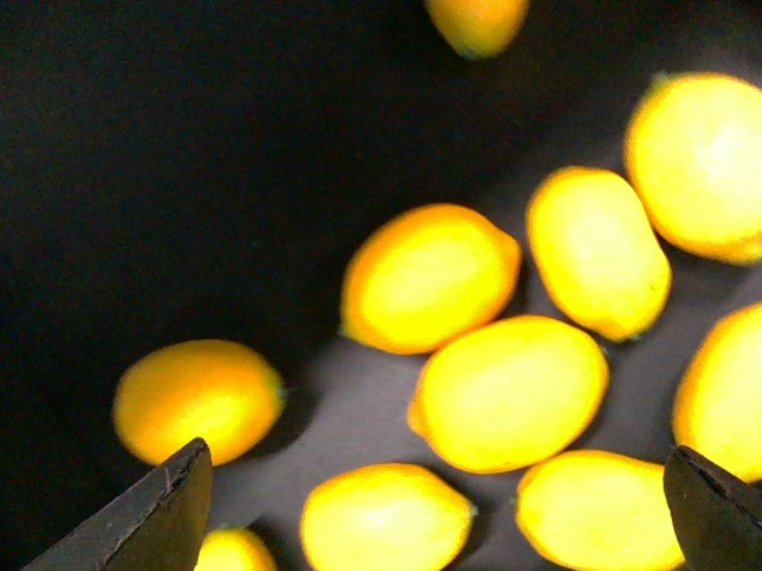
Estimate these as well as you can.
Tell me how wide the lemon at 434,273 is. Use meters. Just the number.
0.06
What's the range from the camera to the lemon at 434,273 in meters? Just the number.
0.23
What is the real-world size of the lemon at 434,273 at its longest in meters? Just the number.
0.08
